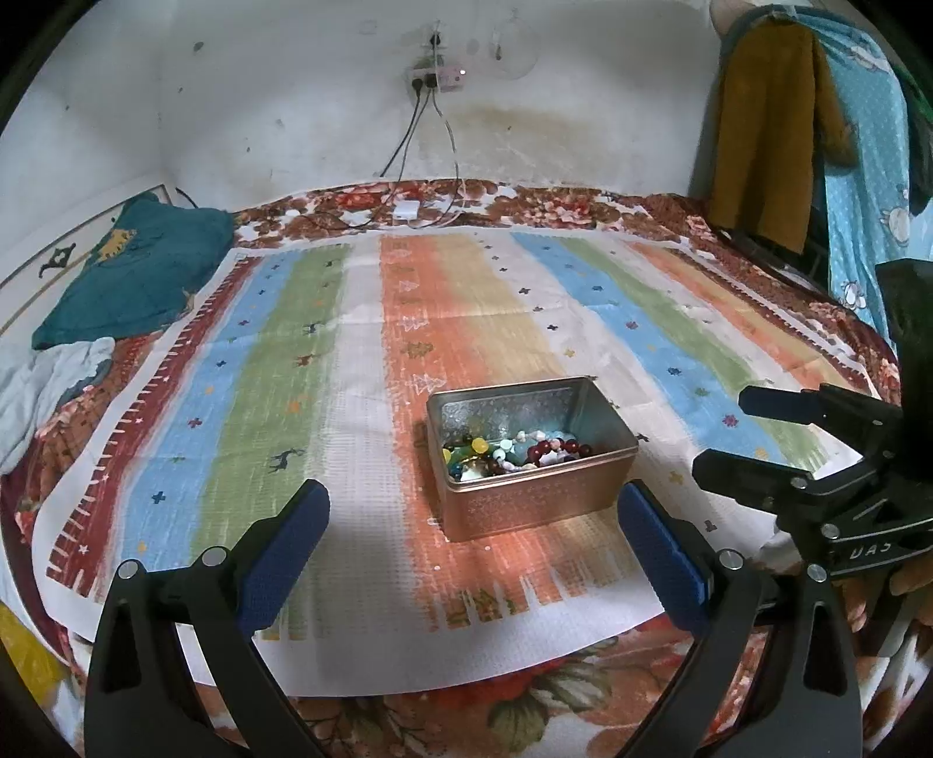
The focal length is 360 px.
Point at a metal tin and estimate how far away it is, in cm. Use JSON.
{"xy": [523, 498], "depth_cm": 22.9}
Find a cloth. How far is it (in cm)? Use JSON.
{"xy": [756, 206], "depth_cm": 90.0}
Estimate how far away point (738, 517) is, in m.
0.23
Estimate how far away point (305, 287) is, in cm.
58.1
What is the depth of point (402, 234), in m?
0.80
